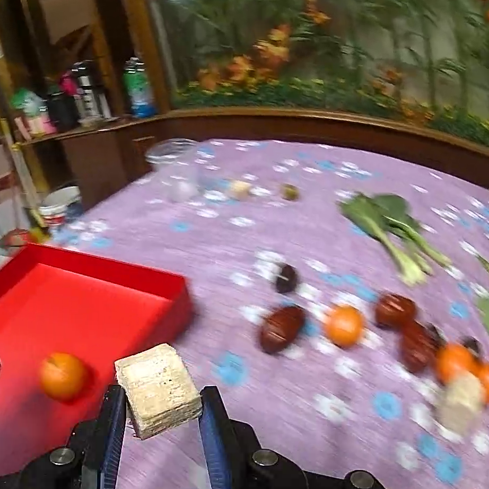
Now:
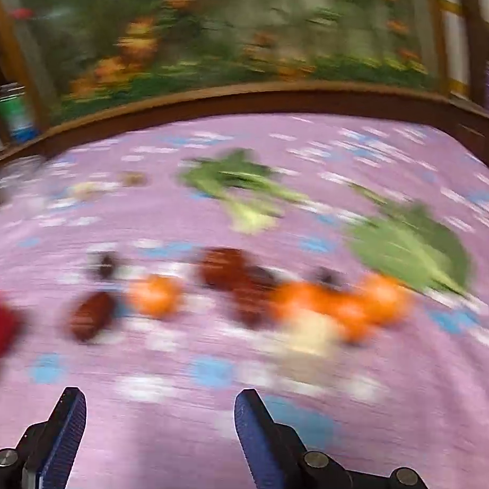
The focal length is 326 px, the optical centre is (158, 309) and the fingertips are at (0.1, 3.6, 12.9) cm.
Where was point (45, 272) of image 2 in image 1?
[209, 265]
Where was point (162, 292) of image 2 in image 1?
[354, 323]
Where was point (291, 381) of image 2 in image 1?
[440, 426]
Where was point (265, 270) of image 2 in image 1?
[431, 326]
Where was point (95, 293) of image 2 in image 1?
[286, 306]
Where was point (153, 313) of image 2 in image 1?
[337, 339]
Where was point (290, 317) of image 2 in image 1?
[449, 373]
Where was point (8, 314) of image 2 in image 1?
[190, 303]
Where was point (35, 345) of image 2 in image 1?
[214, 341]
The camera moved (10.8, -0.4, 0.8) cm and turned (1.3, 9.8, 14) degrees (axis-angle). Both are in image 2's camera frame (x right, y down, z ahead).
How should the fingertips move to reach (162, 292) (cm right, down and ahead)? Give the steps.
Same point in image 1: (354, 323)
Lens distortion: too large to triangulate
Depth by eye ≈ 23.1 cm
Right of the camera = (x − centre x) × depth / focal length = (162 − 158) × 23.1 / 326 = 0.3 cm
Down from the camera = (y − centre y) × depth / focal length = (292 − 309) × 23.1 / 326 = -1.2 cm
Offset = (right, down, depth) − fingertips = (0.3, -1.2, 23.1) − (0.1, 3.6, 12.9) = (0.2, -4.8, 10.2) cm
Between the fingers? no
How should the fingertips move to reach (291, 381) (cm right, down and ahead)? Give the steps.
Same point in image 1: (440, 426)
Lens distortion: too large to triangulate
Depth by eye ≈ 18.1 cm
Right of the camera ≈ 8.0 cm
Down from the camera ≈ 4.3 cm
Offset = (right, down, depth) − fingertips = (8.0, 4.3, 18.1) − (0.1, 3.6, 12.9) = (7.9, 0.7, 5.2) cm
Between the fingers? no
